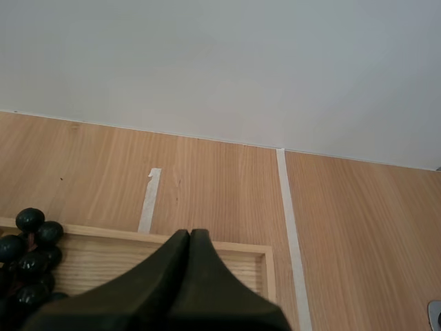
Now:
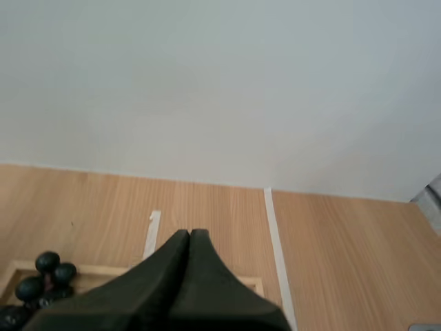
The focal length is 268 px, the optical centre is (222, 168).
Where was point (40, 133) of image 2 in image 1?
[21, 73]
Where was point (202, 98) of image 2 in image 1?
[211, 33]
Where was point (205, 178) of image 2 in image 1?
[212, 134]
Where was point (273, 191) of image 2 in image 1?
[287, 151]
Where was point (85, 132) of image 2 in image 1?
[73, 73]
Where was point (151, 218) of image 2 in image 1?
[150, 175]
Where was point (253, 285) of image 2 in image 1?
[263, 254]
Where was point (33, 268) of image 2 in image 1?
[14, 226]
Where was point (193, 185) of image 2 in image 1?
[197, 141]
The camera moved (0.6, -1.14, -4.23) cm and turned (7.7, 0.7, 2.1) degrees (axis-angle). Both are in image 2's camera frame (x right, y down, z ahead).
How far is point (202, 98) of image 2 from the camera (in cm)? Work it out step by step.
Same point in image 1: (211, 33)
Lens distortion: small
Corrected for the turn = (211, 33) rotated by (-7.7, -0.7, -2.1) degrees = (204, 76)
Disparity in y = 76 - 98 = -22 px
Pixels from centre = 76 - 168 = -92 px
Depth = (focal length · move down - pixels from centre · move ahead) / disparity = (268 · (-1.14) - (-92) · (-4.23)) / (-22) = (-305.52 - 389.16) / (-22) = -694.68 / (-22) = 31.6 cm
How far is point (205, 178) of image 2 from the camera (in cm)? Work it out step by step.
Same point in image 1: (212, 134)
Lens distortion: small
Corrected for the turn = (212, 134) rotated by (-7.7, -0.7, -2.1) degrees = (208, 171)
Disparity in y = 171 - 178 = -7 px, too small to triangulate
Depth by eye ≈ 40.5 cm
